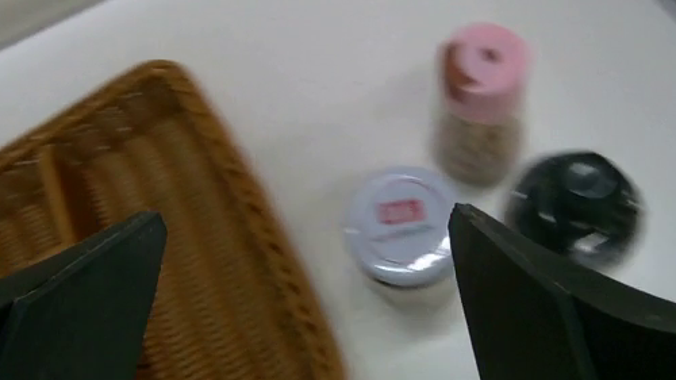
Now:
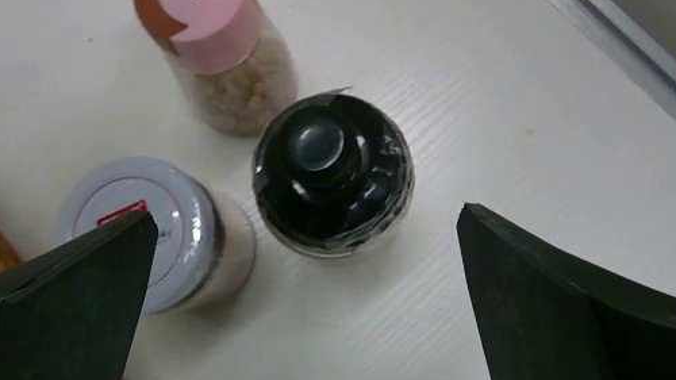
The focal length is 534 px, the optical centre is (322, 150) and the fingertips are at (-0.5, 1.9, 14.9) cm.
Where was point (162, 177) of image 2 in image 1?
[433, 186]
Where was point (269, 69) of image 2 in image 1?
[505, 135]
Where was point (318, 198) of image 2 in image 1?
[561, 223]
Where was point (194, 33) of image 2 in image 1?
[481, 88]
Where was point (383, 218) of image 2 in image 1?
[610, 253]
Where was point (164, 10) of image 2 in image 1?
[463, 67]
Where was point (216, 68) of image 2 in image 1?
[485, 120]
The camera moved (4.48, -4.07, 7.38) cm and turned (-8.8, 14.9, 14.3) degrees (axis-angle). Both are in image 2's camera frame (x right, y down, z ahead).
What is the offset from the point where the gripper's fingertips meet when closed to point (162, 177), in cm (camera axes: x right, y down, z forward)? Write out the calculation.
Match in image 1: (433, 186)
Lens distortion: small
Corrected for the turn = (433, 186) rotated by (8.8, -14.9, -14.3) degrees = (289, 93)
Disparity in x = 289 - 162 = 127 px
Pixels from centre = 289 - 322 = -33 px
Depth = (focal length * move right - pixels from centre * move ahead) / disparity = (534 * 4.48 - (-33) * 7.38) / 127 = (2392.32 - (-243.54)) / 127 = 2635.86 / 127 = 20.8 cm
Right of the camera = (x - centre x) * depth / focal length = (162 - 322) * 20.8 / 534 = -6.2 cm
Down from the camera = (y - centre y) * depth / focal length = (177 - 150) * 20.8 / 534 = 1.1 cm
From the fingertips = (right, down, depth) - fingertips = (-6.2, 1.1, 20.8) - (-0.5, 1.9, 14.9) = (-5.7, -0.8, 5.9) cm
Is that point where the fingertips would close? no
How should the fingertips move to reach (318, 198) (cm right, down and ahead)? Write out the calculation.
Match in image 1: (561, 223)
Lens distortion: small
Corrected for the turn = (561, 223) rotated by (8.8, -14.9, -14.3) degrees = (409, 99)
Disparity in y = 99 - 198 = -99 px
Pixels from centre = 99 - 150 = -51 px
Depth = (focal length * move down - pixels from centre * move ahead) / disparity = (534 * (-4.07) - (-51) * 7.38) / (-99) = (-2173.38 - (-376.38)) / (-99) = -1797 / (-99) = 18.2 cm
Right of the camera = (x - centre x) * depth / focal length = (318 - 322) * 18.2 / 534 = -0.1 cm
Down from the camera = (y - centre y) * depth / focal length = (198 - 150) * 18.2 / 534 = 1.6 cm
From the fingertips = (right, down, depth) - fingertips = (-0.1, 1.6, 18.2) - (-0.5, 1.9, 14.9) = (0.4, -0.3, 3.3) cm
Is that point where the fingertips would close? no
